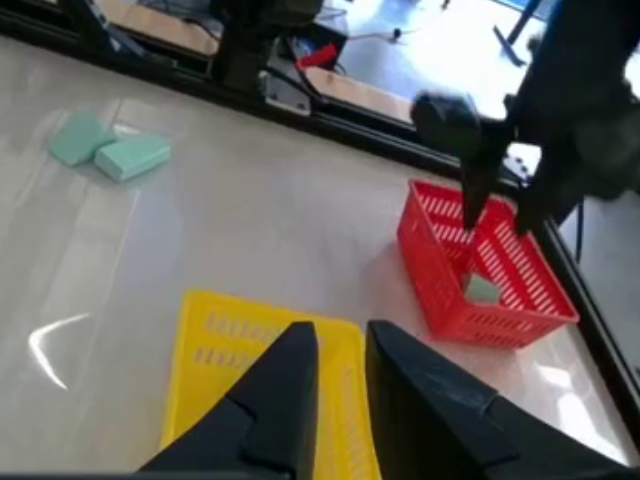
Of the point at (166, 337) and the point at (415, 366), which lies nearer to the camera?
the point at (415, 366)
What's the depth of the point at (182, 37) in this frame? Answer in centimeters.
67.4cm
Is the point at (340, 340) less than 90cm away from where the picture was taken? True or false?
true
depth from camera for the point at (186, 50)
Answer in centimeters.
65.0cm
